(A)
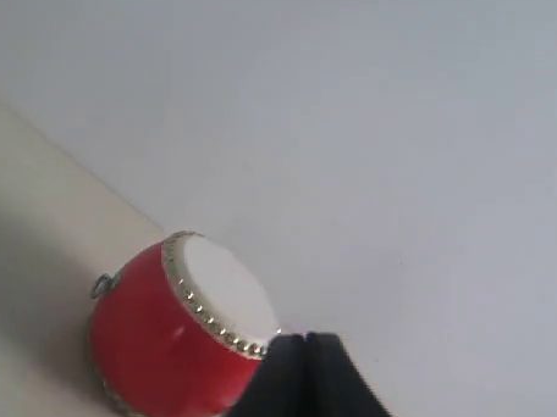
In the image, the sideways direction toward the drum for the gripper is left.
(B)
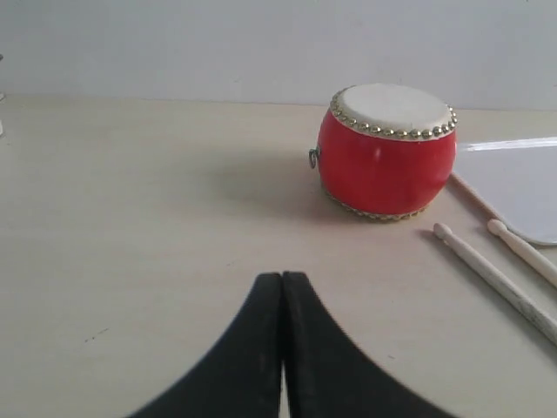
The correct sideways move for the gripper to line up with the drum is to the right.
